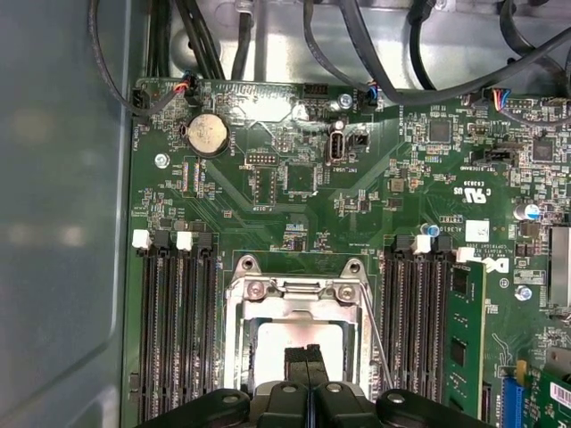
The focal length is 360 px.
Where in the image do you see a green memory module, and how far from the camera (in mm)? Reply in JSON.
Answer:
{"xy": [464, 331], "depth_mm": 167}

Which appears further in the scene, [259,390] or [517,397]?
[517,397]

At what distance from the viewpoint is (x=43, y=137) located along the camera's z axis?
0.118 m

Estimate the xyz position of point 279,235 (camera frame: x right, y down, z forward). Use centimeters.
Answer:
(-0.2, 0.9, 18.5)

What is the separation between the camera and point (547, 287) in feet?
0.623

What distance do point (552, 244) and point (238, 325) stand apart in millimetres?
172

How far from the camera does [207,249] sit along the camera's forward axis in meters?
0.169

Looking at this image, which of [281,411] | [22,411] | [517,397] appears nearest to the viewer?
[281,411]

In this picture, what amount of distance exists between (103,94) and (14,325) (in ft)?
0.337

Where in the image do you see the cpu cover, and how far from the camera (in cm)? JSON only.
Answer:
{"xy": [299, 299], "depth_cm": 17.8}

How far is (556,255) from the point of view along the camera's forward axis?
18.7cm

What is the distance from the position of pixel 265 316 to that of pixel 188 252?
0.162 ft

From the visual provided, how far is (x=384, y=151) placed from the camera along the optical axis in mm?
188

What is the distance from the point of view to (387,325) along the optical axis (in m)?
0.184

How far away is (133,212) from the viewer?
0.599 feet

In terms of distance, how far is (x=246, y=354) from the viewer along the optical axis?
18.1 centimetres

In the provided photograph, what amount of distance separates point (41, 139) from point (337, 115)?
13.3 cm

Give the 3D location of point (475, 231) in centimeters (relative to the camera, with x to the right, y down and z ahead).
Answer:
(10.3, 0.7, 18.9)

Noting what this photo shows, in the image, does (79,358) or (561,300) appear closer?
(79,358)
